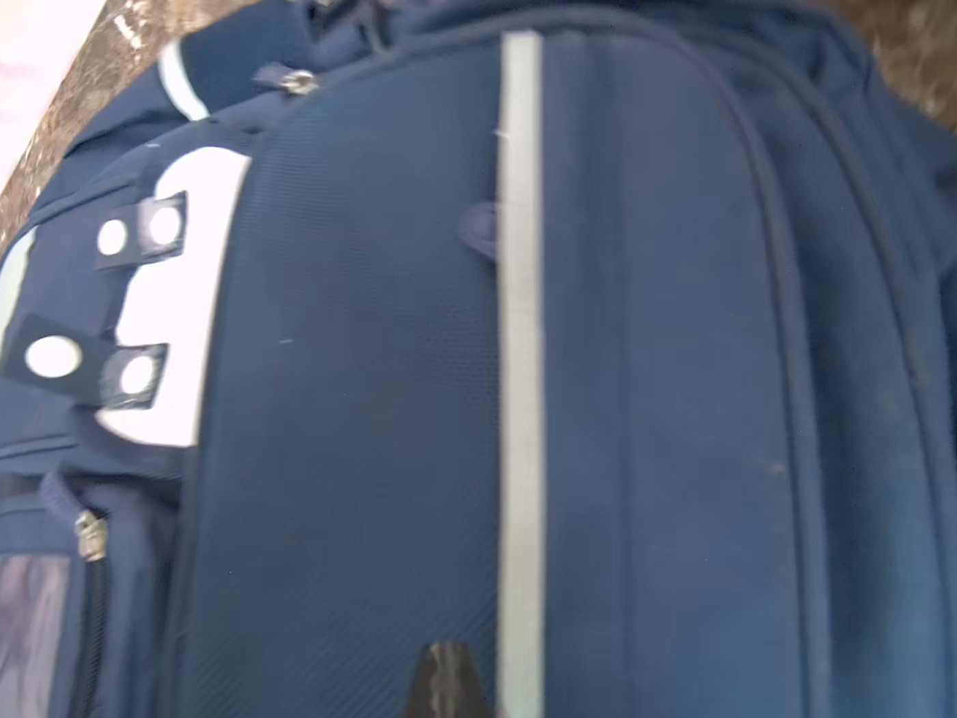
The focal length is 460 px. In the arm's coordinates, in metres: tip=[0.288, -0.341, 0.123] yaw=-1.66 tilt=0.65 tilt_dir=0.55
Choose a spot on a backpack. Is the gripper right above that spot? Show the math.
Backpack: at (537, 333)
Spot straight below the gripper: (469, 636)
Offset right in the image ≈ 0.016 m
Offset up in the image ≈ 0.067 m
Image right, in the arm's axes = (cos(yaw), sin(yaw)) = (cos(-1.66), sin(-1.66)) = (-0.089, -0.996)
Image up, in the arm's axes = (-sin(yaw), cos(yaw)) = (0.996, -0.089)
Move = offset right × image right + offset up × image up = 0.016 × (-0.089, -0.996) + 0.067 × (0.996, -0.089) = (0.065, -0.022) m
New position = tip + move = (0.288, -0.341) + (0.065, -0.022) = (0.353, -0.363) m
Length of the move = √(0.065² + (-0.022)²) = 0.069 m
Lined up (within 0.02 m)? 0.069 ≥ 0.02, so no
